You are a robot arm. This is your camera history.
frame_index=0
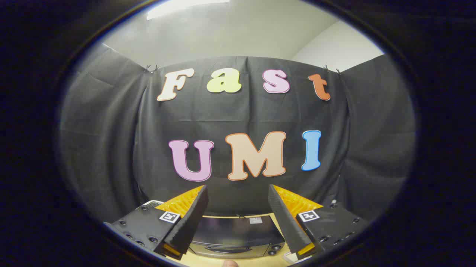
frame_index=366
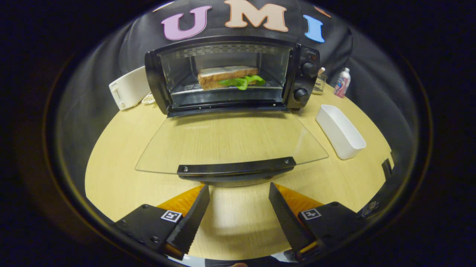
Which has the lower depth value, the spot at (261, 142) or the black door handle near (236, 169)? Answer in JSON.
{"answer": "black door handle near (236, 169)"}

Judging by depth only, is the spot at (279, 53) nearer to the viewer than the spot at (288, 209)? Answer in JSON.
{"answer": false}

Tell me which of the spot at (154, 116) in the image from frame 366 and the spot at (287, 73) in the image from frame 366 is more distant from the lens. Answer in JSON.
{"answer": "spot at (154, 116) in the image from frame 366"}

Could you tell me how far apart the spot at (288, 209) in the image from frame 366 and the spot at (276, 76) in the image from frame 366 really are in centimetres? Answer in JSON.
{"answer_cm": 27.0}

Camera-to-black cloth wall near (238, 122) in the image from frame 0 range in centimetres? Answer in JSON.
{"answer_cm": 68.6}

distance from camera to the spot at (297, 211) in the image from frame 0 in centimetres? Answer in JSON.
{"answer_cm": 7.5}

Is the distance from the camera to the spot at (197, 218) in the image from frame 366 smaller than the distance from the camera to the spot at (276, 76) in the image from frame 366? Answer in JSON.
{"answer": true}

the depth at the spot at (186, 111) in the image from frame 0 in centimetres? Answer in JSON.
{"answer_cm": 69.7}

